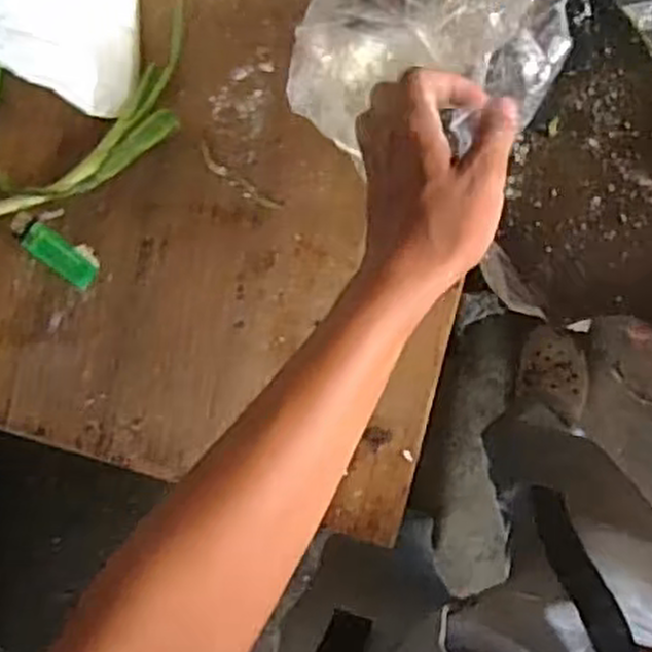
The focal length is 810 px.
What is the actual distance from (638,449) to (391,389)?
866mm

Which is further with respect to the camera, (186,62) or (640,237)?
(186,62)

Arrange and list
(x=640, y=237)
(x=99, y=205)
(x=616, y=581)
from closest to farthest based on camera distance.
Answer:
(x=640, y=237), (x=616, y=581), (x=99, y=205)

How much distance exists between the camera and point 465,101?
476 millimetres

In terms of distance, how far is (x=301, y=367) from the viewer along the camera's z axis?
1.387 ft

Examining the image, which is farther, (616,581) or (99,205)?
(99,205)

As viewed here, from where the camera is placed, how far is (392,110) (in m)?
0.454

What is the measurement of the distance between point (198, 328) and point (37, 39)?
0.241 meters

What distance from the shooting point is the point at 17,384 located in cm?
70.3

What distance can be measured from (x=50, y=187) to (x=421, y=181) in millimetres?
371

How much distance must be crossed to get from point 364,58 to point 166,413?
0.324 m

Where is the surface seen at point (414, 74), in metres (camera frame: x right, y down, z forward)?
(0.052, -0.145, 0.461)

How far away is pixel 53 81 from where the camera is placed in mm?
615

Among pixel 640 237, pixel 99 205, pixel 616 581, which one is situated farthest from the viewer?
pixel 99 205

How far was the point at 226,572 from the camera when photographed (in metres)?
0.387

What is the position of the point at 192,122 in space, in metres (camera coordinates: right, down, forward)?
(-0.102, -0.159, 0.642)

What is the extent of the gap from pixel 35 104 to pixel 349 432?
1.352 feet

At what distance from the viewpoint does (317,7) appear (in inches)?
22.91

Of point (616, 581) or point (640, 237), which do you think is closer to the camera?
point (640, 237)

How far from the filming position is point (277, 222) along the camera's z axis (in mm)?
645

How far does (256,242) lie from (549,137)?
10.06 inches

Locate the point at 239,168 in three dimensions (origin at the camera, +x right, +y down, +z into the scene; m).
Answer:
(-0.067, -0.125, 0.644)

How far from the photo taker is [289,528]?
40.9 centimetres
